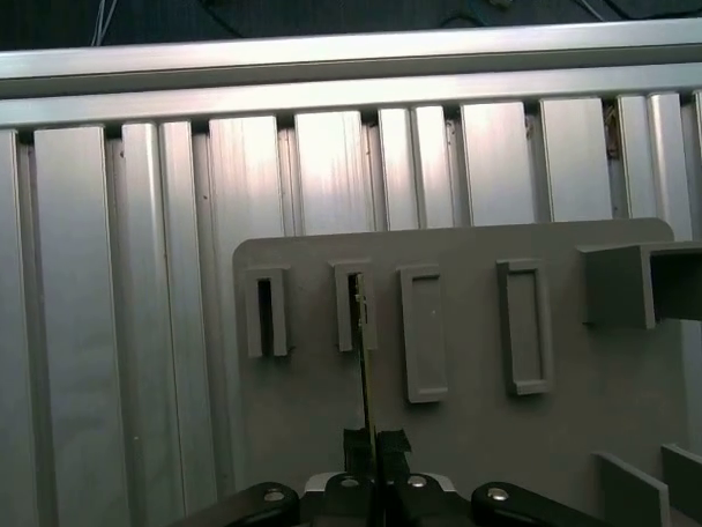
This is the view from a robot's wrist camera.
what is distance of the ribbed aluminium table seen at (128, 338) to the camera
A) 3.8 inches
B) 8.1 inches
B
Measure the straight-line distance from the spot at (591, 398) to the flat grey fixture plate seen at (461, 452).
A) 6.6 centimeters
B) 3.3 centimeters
A
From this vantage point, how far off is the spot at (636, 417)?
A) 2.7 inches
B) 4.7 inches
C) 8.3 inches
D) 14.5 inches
C
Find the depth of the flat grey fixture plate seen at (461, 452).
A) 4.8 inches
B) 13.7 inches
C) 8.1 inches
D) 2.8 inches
C
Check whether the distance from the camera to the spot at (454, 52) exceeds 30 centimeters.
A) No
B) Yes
A
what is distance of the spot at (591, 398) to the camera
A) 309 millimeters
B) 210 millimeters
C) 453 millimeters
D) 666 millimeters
B
